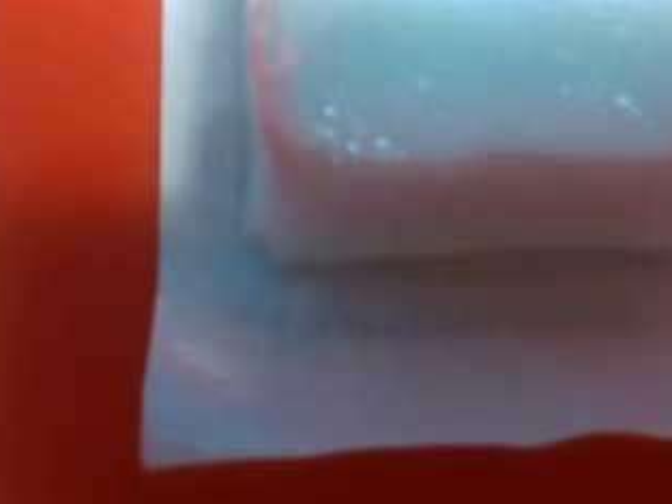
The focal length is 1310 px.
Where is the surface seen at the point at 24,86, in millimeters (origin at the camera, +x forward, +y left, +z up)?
(142, 34, 18)

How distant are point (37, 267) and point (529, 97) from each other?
0.179ft

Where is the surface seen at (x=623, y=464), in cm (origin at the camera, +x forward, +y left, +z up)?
(12.7, -2.8, -2.0)

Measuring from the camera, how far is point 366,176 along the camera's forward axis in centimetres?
11.6

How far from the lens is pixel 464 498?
12.6 centimetres

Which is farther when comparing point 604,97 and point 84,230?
point 84,230

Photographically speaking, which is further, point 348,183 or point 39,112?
point 39,112

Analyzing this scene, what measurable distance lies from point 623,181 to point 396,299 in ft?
0.087

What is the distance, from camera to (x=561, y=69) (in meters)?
0.111

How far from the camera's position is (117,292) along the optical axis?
133mm

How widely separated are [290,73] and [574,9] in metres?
0.025

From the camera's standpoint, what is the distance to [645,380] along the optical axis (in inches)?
4.99

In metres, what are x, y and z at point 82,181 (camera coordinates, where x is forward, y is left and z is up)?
(0.138, 0.027, 0.007)

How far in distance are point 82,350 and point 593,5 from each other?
6.0 centimetres

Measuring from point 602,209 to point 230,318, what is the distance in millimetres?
37

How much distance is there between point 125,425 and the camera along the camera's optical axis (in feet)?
0.421

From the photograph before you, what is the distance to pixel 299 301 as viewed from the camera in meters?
0.130

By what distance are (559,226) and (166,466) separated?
0.044m

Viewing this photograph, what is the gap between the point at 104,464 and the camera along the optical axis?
0.417ft

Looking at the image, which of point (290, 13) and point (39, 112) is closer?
point (290, 13)

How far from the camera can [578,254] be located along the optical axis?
12.9 cm
